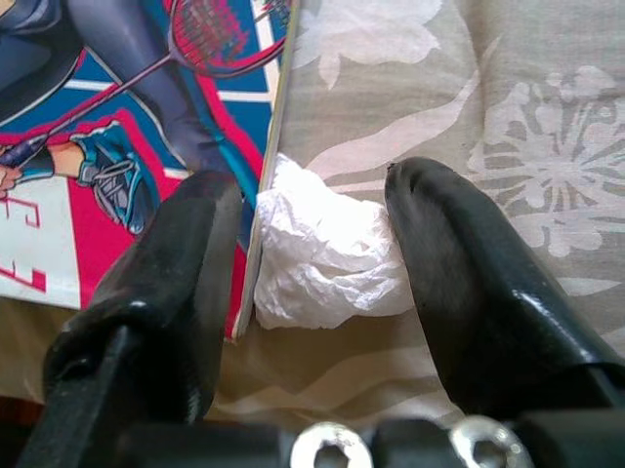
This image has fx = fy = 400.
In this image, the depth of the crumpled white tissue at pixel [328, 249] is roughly 4.1 in.
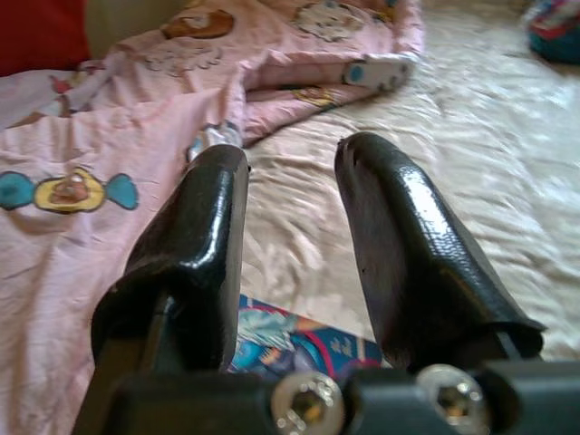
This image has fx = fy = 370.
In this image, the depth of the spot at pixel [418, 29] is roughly 34.5 in.
